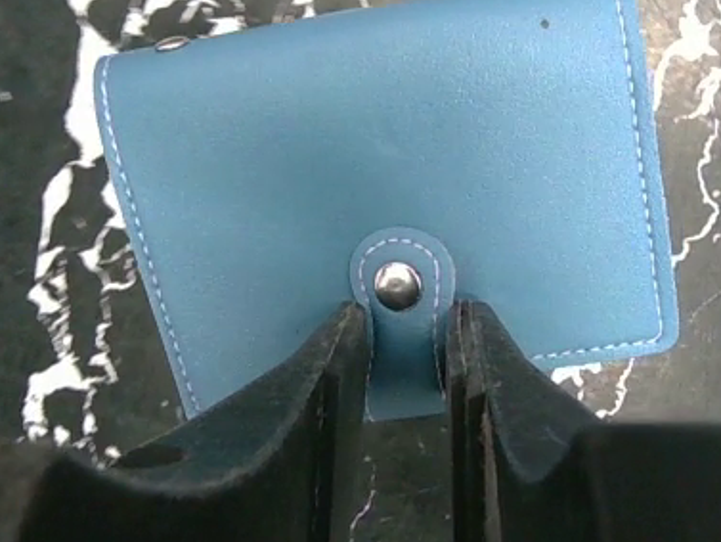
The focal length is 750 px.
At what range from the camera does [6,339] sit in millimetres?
203

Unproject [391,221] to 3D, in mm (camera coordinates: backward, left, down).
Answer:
(-144, -6, -10)

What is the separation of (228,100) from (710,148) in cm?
11.1

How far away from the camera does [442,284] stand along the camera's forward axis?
0.473 ft

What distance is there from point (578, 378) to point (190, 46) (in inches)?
4.74

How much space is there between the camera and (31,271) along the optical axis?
0.197 m

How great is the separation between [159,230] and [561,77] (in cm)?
8.2

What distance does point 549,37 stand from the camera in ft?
0.430

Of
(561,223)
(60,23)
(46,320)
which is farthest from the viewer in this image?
(46,320)

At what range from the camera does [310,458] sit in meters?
0.092

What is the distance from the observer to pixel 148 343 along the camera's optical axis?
0.652ft

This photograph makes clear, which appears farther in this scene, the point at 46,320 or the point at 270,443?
the point at 46,320

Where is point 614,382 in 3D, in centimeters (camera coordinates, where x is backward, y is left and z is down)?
(-18.8, -6.5, 2.8)

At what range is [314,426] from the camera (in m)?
0.095

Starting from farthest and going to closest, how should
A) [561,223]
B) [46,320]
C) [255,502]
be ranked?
[46,320], [561,223], [255,502]

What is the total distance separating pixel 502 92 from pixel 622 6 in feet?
0.087

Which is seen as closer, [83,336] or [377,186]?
[377,186]

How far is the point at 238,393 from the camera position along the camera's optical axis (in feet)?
0.317

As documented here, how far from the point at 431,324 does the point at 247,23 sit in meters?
0.083

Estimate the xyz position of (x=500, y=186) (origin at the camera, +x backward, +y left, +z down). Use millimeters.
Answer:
(-139, -26, -16)

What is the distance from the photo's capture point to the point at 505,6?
0.132 meters

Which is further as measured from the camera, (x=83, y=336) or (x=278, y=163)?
(x=83, y=336)

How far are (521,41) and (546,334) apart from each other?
5.7 cm
